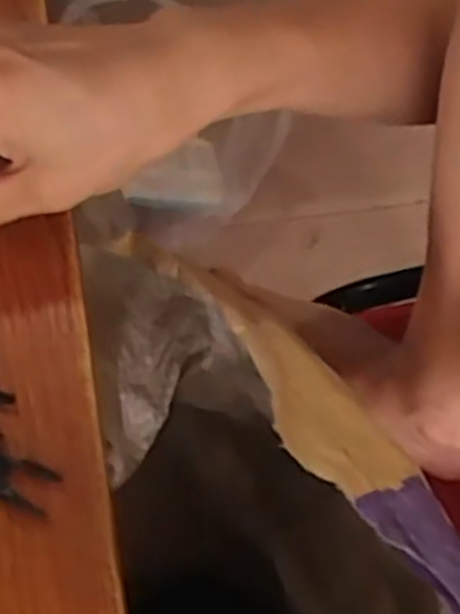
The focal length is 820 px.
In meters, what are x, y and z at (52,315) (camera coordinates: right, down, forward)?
(-0.060, 0.003, 0.277)

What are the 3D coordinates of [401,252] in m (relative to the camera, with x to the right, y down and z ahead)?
(0.213, -0.069, 1.044)

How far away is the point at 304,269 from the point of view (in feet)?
3.356

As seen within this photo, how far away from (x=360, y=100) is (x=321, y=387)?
0.115 metres

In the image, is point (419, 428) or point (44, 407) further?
point (419, 428)

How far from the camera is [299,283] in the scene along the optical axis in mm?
1026

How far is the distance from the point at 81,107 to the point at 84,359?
84 millimetres

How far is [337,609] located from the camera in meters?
0.449

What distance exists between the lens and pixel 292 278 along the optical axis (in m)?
1.022

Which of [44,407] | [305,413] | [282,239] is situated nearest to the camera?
[44,407]

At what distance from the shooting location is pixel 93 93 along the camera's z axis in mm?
240

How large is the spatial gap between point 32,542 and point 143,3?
0.647m

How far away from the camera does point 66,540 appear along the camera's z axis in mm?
250

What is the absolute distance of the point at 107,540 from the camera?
0.828 feet

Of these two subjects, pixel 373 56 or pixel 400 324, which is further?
pixel 400 324

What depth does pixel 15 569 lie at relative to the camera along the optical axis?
0.808 ft

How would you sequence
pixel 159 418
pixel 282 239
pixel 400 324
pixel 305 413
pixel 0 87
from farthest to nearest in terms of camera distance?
pixel 282 239
pixel 400 324
pixel 159 418
pixel 305 413
pixel 0 87

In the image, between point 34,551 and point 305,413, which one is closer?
point 34,551

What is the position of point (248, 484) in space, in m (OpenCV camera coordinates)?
(0.010, 0.101, 0.500)

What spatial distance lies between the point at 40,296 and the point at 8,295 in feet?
0.035

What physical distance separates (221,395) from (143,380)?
58 mm

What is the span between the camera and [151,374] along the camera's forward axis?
0.391 meters

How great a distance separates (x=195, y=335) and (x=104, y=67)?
17.2cm
